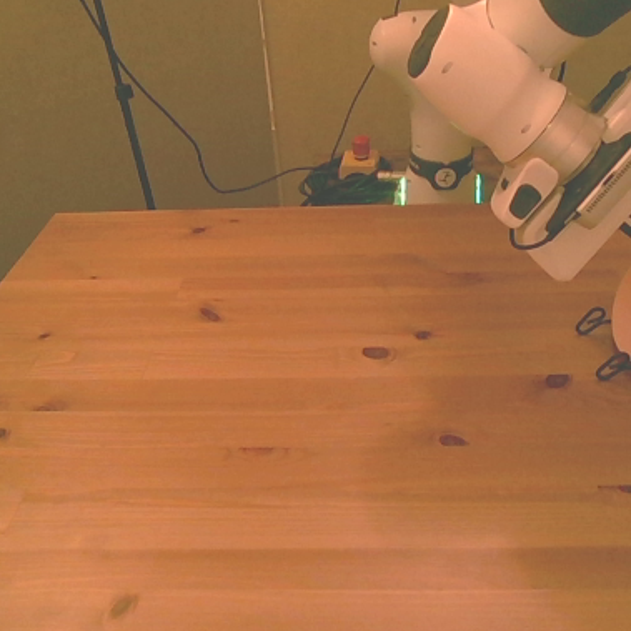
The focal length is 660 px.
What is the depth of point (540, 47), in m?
0.591
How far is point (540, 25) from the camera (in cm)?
57.3
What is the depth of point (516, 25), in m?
0.588
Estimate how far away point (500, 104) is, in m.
0.565
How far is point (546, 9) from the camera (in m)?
0.558
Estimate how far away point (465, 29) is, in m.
0.563
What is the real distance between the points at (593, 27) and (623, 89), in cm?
6.9
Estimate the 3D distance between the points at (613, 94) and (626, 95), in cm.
1.1
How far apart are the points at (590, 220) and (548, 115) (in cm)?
11.4
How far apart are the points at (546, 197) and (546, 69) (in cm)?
12.5
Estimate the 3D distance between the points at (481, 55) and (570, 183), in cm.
14.4
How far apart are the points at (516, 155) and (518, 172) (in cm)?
1.6
